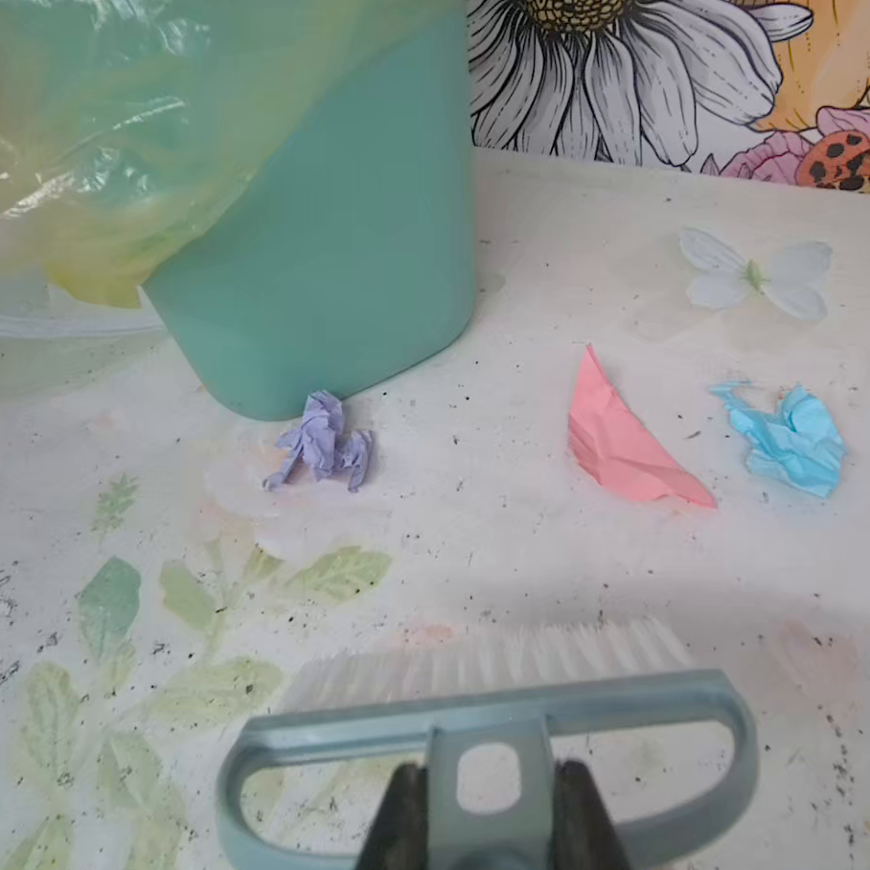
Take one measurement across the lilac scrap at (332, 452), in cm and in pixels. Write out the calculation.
True size ≈ 5.2 cm
Edge pixels: (282, 436), (368, 465)
Size in the image = sqrt((368 - 282)^2 + (465 - 436)^2) = 91 px
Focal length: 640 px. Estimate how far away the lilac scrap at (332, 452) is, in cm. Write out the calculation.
Depth = focal length * true size / size in the image = 640 * 5.2 / 91 = 36.6 cm
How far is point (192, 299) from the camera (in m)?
0.308
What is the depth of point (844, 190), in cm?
51.2
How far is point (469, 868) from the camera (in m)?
0.071
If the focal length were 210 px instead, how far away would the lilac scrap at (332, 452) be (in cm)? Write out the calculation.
Depth = focal length * true size / size in the image = 210 * 5.2 / 91 = 12.0 cm
